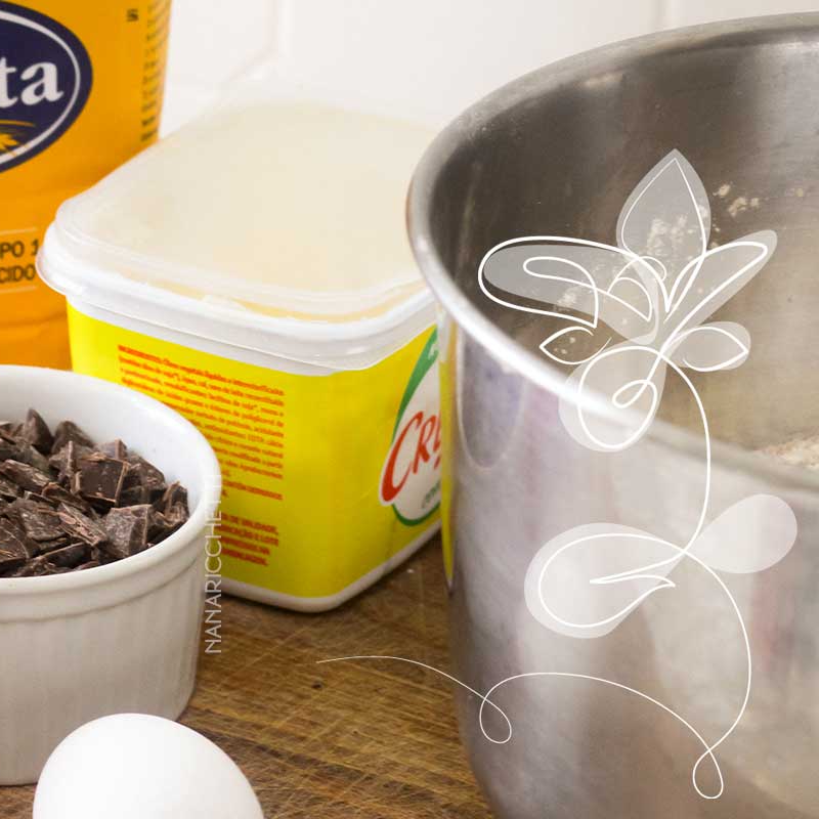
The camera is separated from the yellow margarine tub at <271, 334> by 47.9 centimeters.
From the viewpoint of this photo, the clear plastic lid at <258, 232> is 51.1 centimeters away.
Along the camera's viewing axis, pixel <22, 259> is 54.8 centimeters out.
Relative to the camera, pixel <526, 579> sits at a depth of 38.6 centimeters.
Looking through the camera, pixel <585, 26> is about 58.4 centimeters away.
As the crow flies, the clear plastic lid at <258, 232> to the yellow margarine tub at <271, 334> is 4.0 centimeters.
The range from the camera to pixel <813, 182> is 47.1 centimeters.
